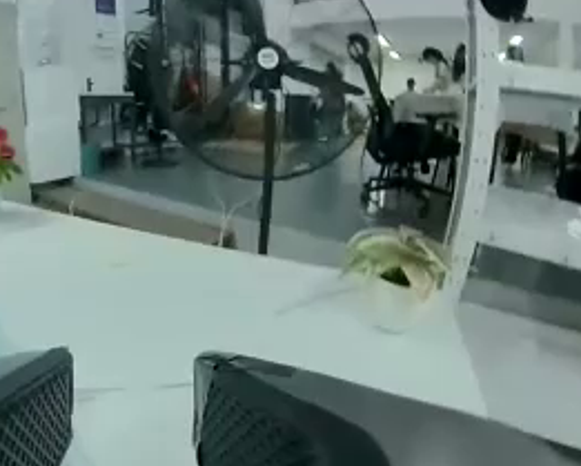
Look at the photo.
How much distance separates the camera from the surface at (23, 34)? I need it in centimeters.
About 183.5cm from the camera.
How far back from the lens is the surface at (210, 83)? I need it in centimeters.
I'd estimate 105.3cm.
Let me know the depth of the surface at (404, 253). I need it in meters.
Its depth is about 0.266m.
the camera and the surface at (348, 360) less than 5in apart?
no
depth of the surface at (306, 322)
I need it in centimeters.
Close to 29.0cm.
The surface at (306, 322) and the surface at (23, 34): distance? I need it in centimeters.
It comes to 310.2cm.
